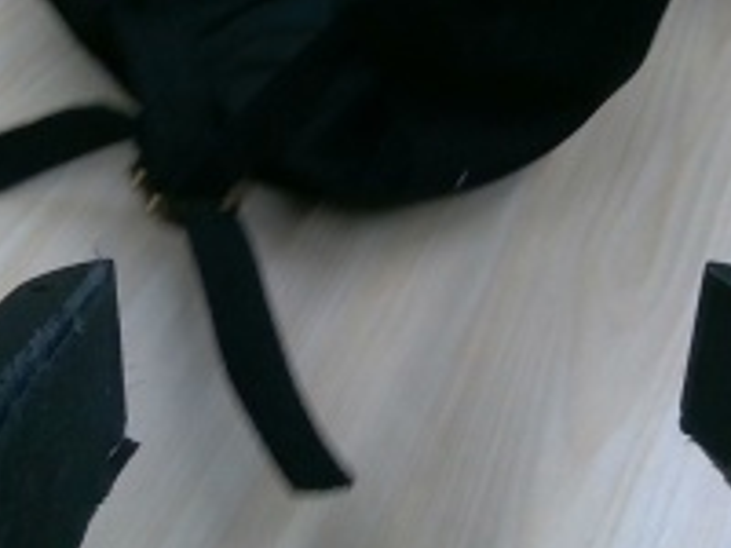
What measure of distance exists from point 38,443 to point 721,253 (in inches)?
7.98

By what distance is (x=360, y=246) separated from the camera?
219mm

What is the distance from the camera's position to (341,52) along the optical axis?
173 mm

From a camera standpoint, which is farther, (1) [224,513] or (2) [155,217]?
(2) [155,217]

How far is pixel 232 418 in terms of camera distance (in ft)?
0.629

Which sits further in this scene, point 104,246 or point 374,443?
point 104,246

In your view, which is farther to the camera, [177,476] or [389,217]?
[389,217]

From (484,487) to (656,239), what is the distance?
90 millimetres

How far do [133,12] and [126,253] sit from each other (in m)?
0.086

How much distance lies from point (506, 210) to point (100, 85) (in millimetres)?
130

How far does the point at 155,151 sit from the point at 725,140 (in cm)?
17.2

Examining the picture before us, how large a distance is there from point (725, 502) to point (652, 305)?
0.053 m

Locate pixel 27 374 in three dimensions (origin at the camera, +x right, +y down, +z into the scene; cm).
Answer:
(-3.1, 0.9, 7.2)

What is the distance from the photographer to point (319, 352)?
20.2cm

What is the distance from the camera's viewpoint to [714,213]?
23.3 centimetres

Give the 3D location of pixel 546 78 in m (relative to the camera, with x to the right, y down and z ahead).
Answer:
(0.043, -0.047, 0.190)

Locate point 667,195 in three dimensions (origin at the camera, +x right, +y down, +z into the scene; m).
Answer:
(0.089, -0.023, 0.236)

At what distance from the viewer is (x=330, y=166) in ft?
0.637

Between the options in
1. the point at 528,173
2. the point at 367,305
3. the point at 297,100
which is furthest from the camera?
the point at 528,173

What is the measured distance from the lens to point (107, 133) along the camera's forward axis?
232mm

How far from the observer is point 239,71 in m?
0.238

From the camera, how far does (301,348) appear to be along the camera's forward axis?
0.202 metres

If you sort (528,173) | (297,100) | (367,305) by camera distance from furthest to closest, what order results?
(528,173)
(367,305)
(297,100)
